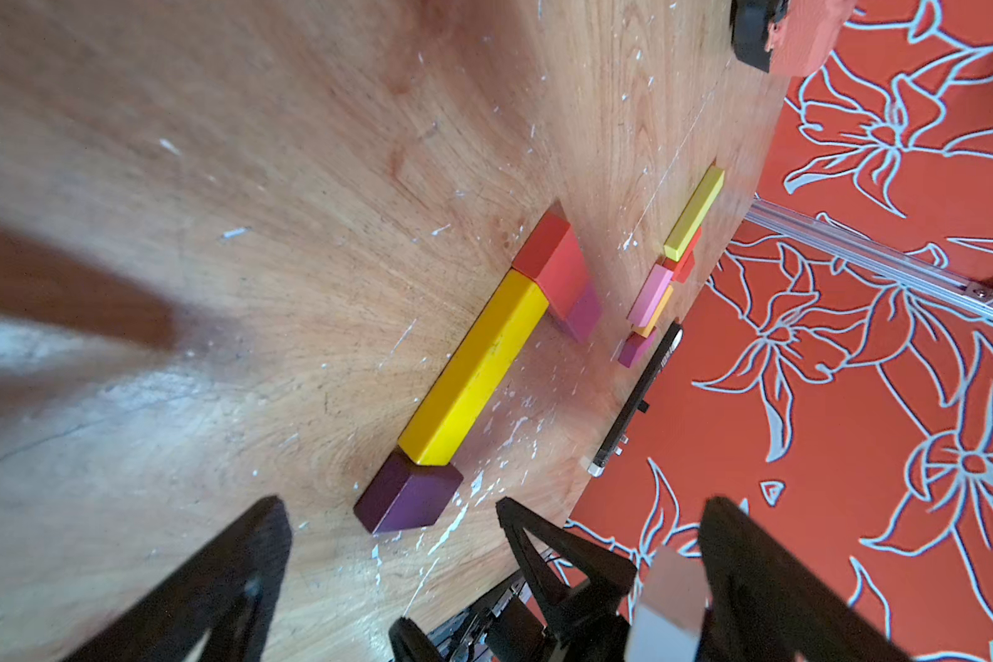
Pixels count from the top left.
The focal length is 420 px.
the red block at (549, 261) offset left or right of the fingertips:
Right 27 mm.
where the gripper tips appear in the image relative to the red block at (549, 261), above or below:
Below.
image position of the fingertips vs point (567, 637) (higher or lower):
Higher.
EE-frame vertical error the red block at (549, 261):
Up 8 mm.
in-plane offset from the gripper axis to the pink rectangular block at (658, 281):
Right 163 mm / down 101 mm.
